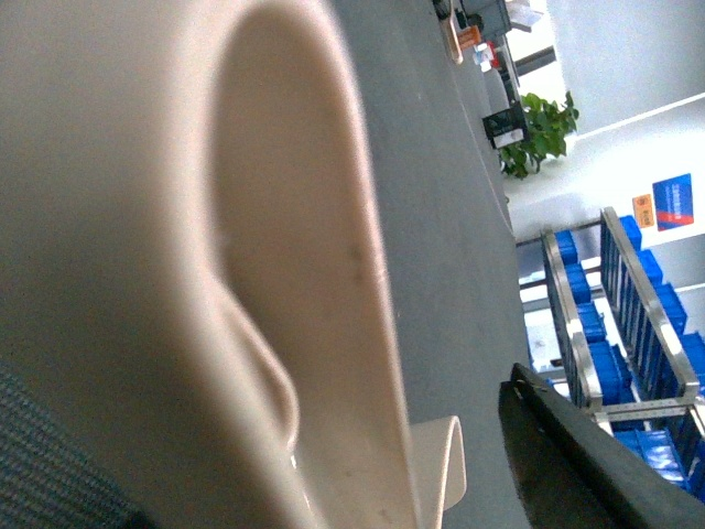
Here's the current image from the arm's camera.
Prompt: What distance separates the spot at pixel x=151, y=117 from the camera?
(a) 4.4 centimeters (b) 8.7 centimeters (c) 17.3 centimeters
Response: (a) 4.4 centimeters

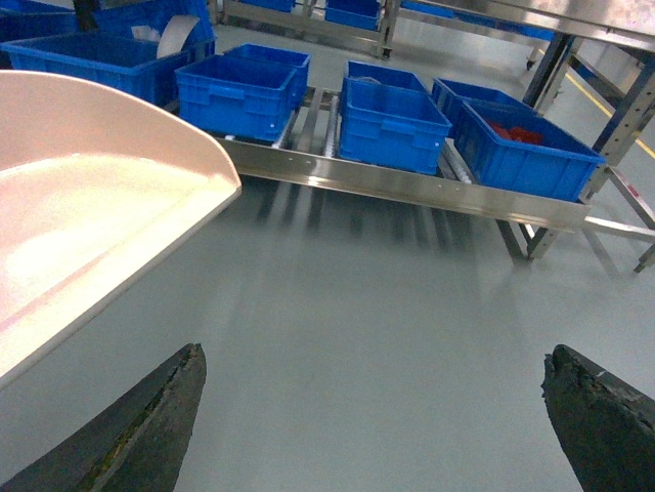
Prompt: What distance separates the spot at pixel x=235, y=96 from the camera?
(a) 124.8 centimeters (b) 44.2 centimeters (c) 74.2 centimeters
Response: (a) 124.8 centimeters

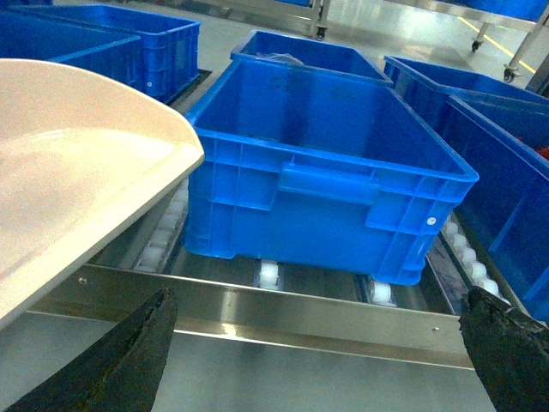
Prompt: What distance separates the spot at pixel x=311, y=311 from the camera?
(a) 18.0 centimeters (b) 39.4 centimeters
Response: (b) 39.4 centimeters

